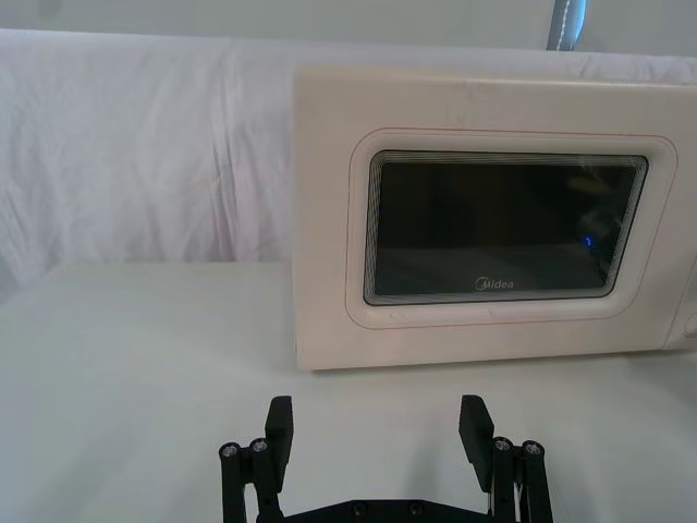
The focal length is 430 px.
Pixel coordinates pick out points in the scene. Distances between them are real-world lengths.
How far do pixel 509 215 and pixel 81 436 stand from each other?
1.197ft

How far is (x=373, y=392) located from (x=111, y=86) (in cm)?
54.9

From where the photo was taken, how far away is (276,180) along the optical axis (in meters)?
0.662

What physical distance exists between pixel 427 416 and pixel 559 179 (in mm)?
213

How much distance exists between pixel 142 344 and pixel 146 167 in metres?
0.317

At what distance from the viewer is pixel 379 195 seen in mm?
315

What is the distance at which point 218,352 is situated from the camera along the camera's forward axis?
0.418m

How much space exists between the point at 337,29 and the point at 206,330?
66.8 cm

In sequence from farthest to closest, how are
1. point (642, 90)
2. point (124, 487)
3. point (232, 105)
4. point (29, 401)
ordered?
point (232, 105) → point (29, 401) → point (642, 90) → point (124, 487)

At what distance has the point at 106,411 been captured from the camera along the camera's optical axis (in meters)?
0.339

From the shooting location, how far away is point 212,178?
0.649 m

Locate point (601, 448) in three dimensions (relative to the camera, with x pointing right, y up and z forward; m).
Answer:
(0.182, -0.136, 0.312)

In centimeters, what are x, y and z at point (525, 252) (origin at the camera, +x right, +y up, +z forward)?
(14.4, 0.8, 35.8)

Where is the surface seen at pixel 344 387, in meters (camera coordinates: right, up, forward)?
(-0.006, -0.108, 0.370)

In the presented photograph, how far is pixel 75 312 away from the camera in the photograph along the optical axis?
0.480 m

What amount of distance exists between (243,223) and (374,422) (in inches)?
17.05

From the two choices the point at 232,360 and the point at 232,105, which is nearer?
the point at 232,360

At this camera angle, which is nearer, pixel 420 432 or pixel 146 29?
pixel 420 432

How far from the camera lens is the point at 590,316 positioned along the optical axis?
385 mm

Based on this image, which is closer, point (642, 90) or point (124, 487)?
point (124, 487)

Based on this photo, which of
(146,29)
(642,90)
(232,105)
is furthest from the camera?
(146,29)

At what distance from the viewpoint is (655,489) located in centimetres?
28.2

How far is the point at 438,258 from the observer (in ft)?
1.139
